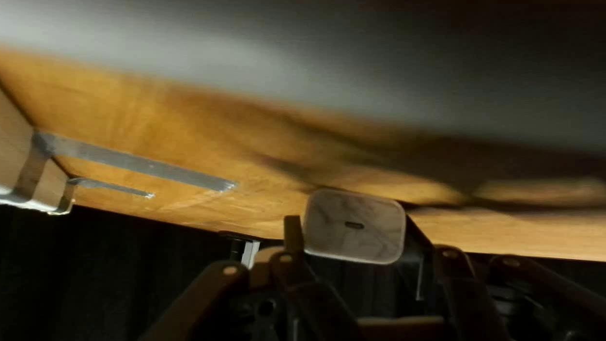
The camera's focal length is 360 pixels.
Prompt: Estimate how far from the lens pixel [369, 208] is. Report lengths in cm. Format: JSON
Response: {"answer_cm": 14.9}

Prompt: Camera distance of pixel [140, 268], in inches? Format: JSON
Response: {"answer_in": 30.5}

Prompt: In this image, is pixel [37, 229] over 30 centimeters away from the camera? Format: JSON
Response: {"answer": true}

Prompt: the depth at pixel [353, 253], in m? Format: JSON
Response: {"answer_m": 0.143}

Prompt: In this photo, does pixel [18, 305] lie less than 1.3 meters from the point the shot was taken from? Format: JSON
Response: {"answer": true}

